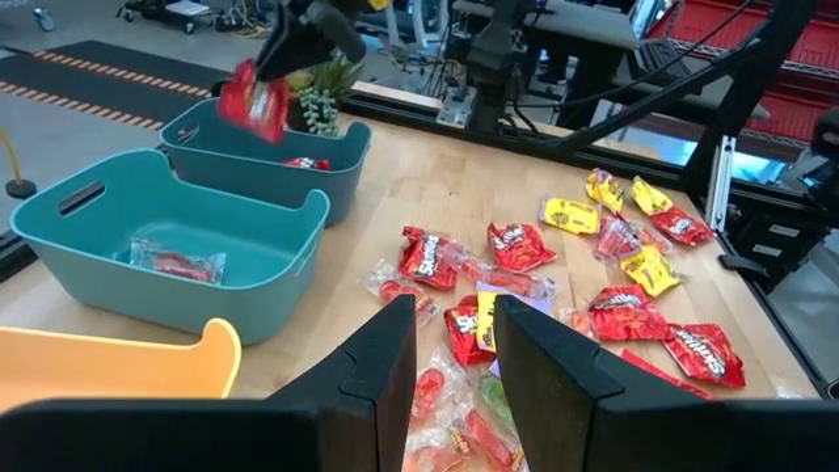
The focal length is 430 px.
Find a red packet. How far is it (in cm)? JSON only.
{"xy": [252, 100], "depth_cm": 42.6}
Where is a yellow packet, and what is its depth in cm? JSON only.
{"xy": [653, 202], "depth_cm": 63.9}
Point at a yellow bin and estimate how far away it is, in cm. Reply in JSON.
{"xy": [57, 366], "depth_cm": 26.8}
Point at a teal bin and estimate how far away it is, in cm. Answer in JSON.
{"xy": [123, 201], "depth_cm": 38.5}
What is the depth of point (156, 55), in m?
3.235
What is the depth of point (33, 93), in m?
2.448
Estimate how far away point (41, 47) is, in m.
2.998
